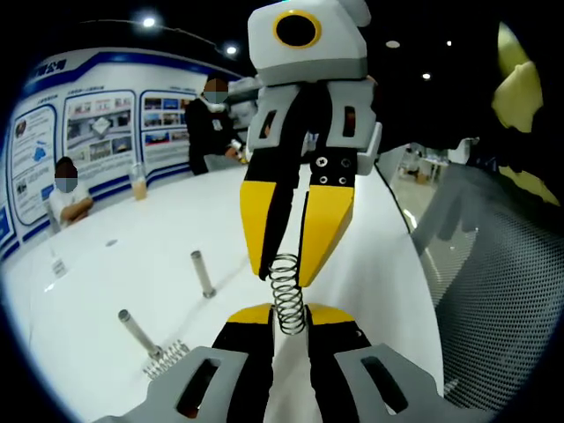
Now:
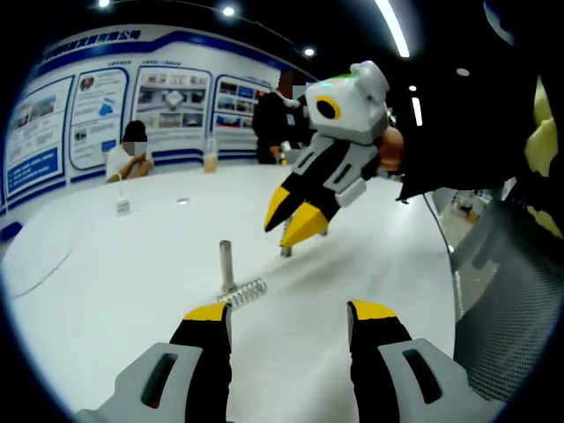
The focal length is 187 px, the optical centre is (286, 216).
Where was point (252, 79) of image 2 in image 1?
[175, 89]
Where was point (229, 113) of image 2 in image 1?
[157, 129]
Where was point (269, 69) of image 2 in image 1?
[192, 75]
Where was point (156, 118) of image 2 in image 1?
[87, 151]
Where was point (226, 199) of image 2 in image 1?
[152, 231]
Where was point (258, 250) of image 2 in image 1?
[181, 294]
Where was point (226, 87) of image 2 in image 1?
[150, 103]
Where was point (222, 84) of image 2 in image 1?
[146, 100]
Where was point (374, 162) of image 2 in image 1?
moved
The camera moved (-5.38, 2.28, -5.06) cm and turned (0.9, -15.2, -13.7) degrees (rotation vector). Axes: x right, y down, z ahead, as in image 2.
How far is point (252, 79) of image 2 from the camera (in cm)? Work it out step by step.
In image 1: (175, 89)
Lens distortion: too large to triangulate
Depth ≈ 211.4 cm
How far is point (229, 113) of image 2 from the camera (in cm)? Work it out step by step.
In image 1: (157, 129)
Lens distortion: too large to triangulate
Depth ≈ 210.7 cm
